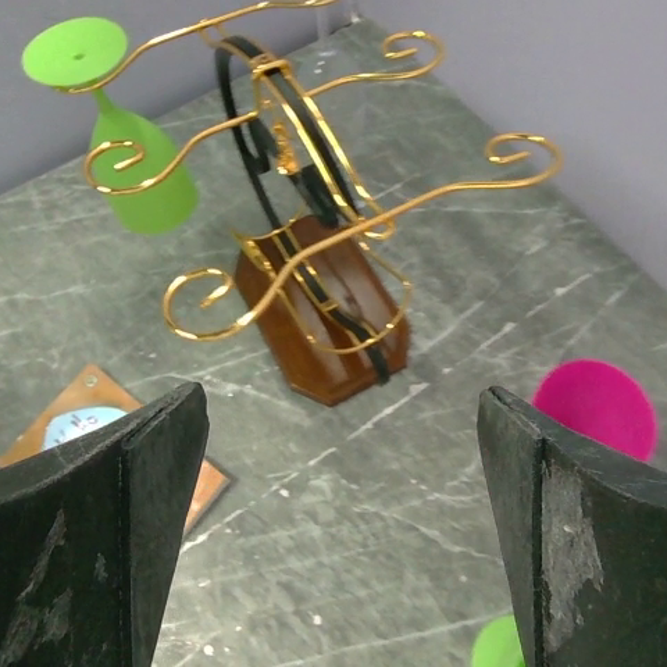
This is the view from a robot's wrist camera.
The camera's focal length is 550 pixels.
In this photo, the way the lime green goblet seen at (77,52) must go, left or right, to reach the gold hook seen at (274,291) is right.
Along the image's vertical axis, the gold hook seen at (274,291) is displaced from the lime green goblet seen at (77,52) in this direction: down.
